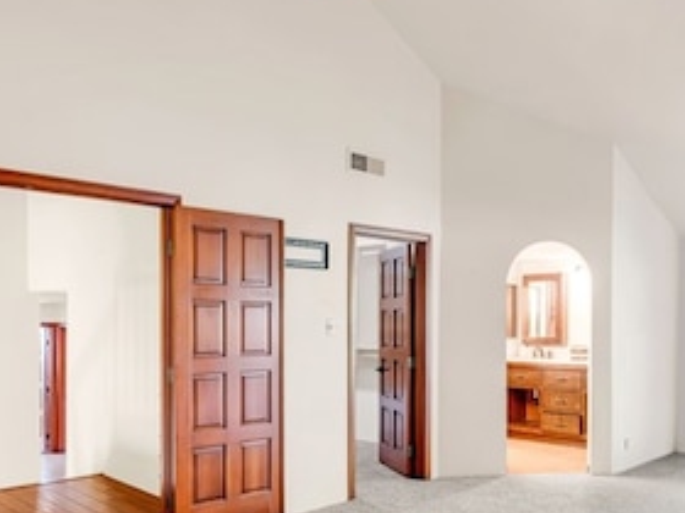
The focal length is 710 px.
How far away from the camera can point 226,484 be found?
15.1ft

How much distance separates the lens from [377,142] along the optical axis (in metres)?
5.68

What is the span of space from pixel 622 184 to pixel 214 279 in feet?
12.3

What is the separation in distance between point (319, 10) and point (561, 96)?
199cm

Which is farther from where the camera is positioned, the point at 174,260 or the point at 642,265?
the point at 642,265

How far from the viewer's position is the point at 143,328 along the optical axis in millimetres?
5689

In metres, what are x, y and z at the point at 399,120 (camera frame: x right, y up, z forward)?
(0.50, 1.08, 5.86)

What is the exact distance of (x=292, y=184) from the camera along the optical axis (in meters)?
5.11

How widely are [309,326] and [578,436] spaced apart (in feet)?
13.5

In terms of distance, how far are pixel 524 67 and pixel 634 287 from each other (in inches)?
90.3

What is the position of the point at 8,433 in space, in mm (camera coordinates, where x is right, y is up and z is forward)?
(-2778, -1539, 6370)

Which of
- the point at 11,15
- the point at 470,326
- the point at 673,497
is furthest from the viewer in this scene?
the point at 470,326

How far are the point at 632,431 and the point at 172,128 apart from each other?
4667 millimetres

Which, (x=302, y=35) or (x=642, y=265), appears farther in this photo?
(x=642, y=265)

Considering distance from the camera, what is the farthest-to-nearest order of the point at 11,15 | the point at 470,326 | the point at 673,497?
the point at 470,326 > the point at 673,497 > the point at 11,15

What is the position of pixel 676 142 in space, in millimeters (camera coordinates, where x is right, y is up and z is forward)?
(2805, 953, 5678)

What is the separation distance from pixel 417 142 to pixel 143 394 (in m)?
2.97

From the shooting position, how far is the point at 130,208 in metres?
5.79

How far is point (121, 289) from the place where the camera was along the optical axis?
5.98m

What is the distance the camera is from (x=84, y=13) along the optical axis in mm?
4261

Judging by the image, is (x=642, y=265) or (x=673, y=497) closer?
(x=673, y=497)

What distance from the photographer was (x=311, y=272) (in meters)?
5.20

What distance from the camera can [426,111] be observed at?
6.08 meters
